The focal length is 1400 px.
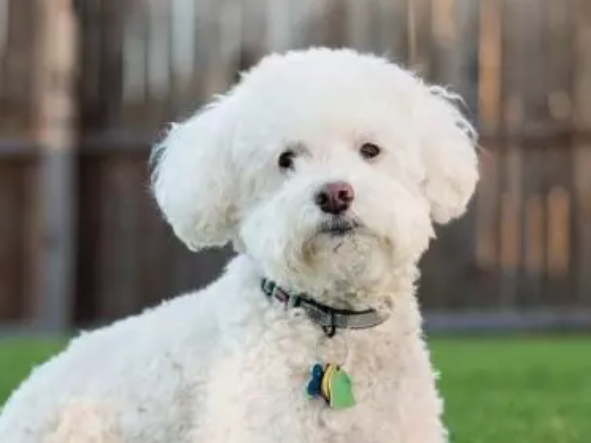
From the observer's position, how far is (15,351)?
8714 millimetres

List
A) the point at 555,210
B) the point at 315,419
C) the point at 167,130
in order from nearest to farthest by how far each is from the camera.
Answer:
1. the point at 315,419
2. the point at 167,130
3. the point at 555,210

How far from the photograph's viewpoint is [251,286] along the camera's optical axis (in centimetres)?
332

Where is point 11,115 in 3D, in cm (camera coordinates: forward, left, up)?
(1031, 210, 79)

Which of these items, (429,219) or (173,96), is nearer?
(429,219)

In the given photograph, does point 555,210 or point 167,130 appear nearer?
point 167,130

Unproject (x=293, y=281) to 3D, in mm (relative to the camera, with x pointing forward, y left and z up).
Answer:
(3161, 5, -137)

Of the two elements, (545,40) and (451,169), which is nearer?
(451,169)

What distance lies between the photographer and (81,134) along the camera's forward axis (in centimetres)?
1017

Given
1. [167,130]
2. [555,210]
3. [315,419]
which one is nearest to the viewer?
[315,419]

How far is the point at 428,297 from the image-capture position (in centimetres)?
976

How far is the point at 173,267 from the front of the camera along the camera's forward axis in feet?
32.6

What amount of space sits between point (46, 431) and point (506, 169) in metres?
6.65

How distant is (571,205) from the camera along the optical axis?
9816 millimetres

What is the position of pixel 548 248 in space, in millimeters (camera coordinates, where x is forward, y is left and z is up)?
(9789, -1761, -190)

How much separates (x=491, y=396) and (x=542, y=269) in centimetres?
372

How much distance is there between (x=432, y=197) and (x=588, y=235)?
6.66 meters

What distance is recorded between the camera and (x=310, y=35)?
10.1 metres

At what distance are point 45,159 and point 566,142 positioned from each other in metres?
3.70

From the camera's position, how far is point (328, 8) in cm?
1011

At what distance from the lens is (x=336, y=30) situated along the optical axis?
10.1 metres

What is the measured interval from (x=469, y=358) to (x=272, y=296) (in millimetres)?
4994

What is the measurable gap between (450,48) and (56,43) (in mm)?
2855
